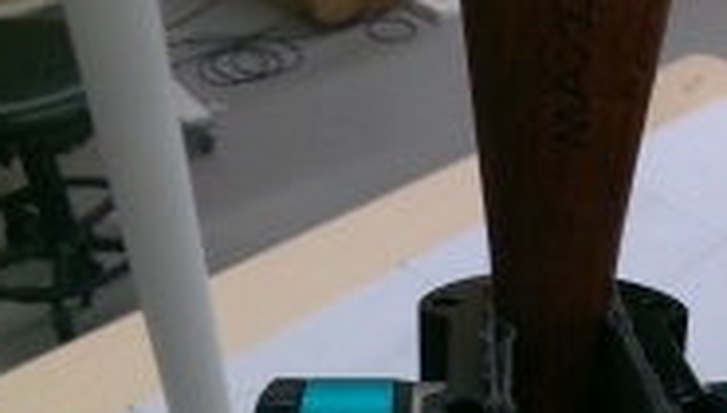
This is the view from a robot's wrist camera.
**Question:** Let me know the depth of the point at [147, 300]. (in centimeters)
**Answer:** 23.3

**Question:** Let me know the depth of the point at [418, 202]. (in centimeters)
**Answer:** 64.2

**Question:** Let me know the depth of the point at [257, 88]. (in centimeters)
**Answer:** 216.5

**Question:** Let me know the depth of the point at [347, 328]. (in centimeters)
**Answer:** 52.8

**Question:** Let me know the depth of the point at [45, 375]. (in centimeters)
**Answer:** 51.6

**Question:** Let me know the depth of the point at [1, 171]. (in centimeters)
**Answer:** 180.0

